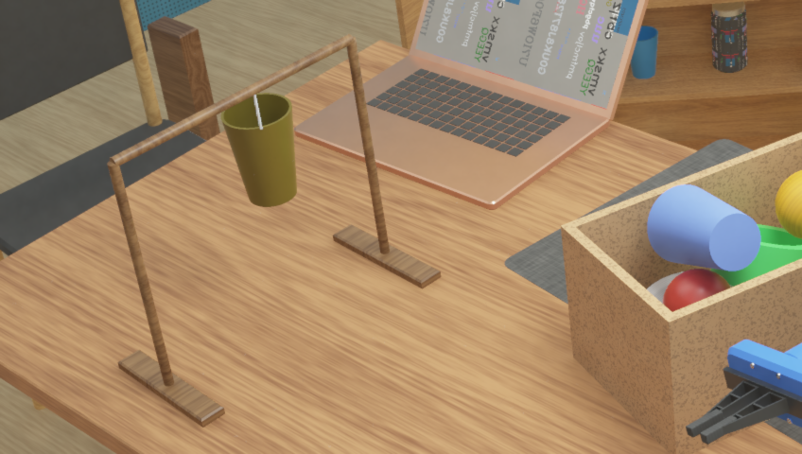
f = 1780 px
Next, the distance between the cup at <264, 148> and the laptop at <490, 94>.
0.54 m
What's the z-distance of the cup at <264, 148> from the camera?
1.91 m
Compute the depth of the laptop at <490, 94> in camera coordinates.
2.37 m
